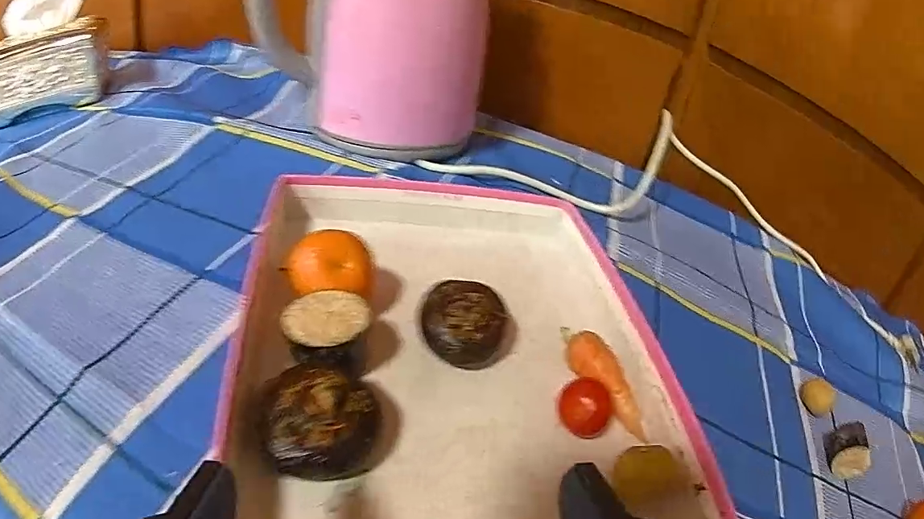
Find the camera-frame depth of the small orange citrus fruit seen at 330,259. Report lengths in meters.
0.223 meters
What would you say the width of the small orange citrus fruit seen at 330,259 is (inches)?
1.6 inches
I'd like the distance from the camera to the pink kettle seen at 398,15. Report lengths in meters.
0.299 meters
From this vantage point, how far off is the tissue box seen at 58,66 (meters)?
0.414 meters
